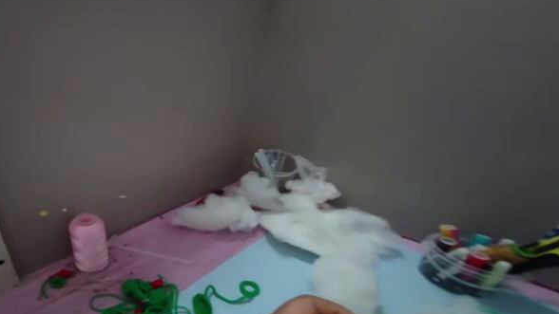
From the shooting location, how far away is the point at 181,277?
1.336ft

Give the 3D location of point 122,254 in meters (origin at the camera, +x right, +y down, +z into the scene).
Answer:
(-0.230, 0.206, 0.415)

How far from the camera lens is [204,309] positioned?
362mm

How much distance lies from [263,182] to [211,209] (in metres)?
0.124

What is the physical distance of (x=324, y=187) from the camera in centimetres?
61.7

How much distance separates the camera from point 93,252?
0.353 m

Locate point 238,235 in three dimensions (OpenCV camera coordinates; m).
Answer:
(-0.068, 0.182, 0.540)

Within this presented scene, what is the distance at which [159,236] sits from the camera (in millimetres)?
481

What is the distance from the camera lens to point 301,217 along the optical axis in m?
0.547

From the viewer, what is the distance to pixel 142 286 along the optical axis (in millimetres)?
341

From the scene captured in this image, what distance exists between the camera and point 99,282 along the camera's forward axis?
0.349m

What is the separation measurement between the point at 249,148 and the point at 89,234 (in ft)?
1.409

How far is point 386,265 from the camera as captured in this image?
1.845 ft

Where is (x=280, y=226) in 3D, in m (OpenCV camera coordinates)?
(-0.001, 0.151, 0.530)

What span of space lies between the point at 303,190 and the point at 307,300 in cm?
37.5
